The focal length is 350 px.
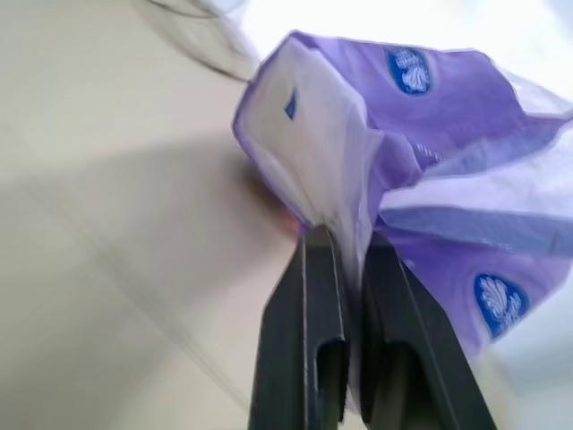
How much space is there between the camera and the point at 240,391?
0.229 m

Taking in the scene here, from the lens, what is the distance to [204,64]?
0.473 metres

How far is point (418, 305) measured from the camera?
0.065m

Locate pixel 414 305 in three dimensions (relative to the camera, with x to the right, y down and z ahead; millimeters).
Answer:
(24, 16, 65)

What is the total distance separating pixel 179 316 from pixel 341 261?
18.2 cm

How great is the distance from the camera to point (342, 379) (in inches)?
2.48

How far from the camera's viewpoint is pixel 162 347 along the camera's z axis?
0.210m

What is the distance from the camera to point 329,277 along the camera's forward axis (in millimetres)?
67

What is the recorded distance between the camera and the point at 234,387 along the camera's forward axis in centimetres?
22.7

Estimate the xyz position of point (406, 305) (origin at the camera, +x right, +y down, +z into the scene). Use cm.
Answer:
(2.2, 1.6, 6.4)

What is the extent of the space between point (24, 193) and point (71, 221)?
29mm

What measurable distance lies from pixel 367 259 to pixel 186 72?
0.417m

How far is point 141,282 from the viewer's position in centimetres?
22.4

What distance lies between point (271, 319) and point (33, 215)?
0.196 meters

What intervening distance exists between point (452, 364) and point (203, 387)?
0.621ft

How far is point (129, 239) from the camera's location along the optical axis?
23.6cm

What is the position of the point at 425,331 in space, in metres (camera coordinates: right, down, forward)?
(0.025, 0.020, 0.062)
